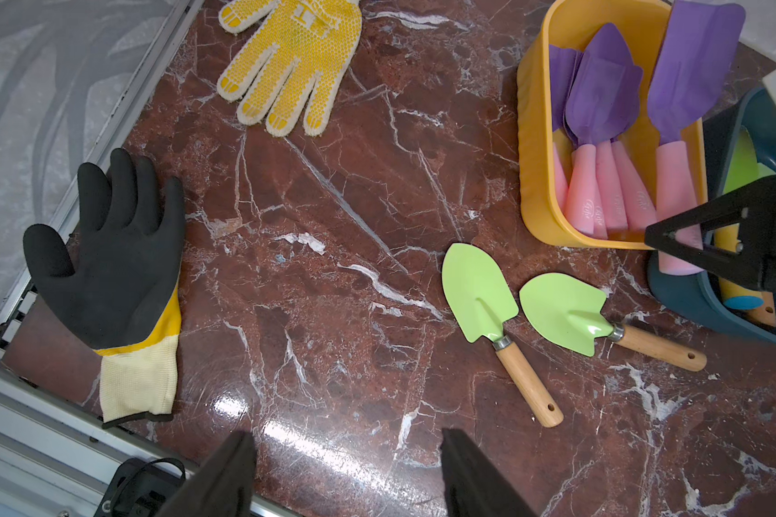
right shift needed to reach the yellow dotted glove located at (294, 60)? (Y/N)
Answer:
N
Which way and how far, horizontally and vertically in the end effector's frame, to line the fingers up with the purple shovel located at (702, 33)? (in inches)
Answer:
11.0 inches right, then 5.4 inches up
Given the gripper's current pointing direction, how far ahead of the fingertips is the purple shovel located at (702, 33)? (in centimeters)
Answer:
23.1 centimeters
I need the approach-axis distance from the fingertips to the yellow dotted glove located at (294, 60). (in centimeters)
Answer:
34.2 centimeters
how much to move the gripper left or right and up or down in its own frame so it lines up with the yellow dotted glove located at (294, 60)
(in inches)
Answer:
2.2 inches left, then 5.2 inches up
